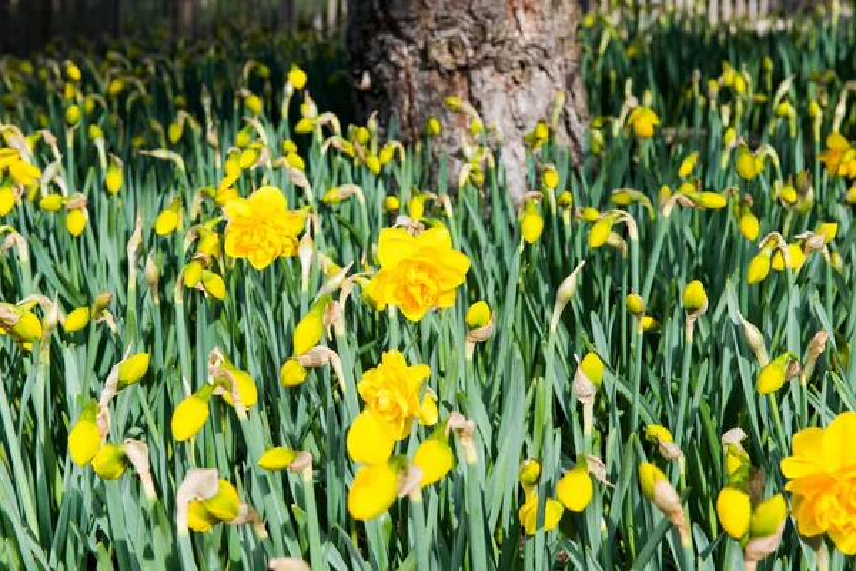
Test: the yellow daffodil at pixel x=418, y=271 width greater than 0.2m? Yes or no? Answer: no
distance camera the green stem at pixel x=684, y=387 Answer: about 1.3m
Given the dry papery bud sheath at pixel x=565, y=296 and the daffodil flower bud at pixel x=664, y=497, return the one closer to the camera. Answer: the daffodil flower bud
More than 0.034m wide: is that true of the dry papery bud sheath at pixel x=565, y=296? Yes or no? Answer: no
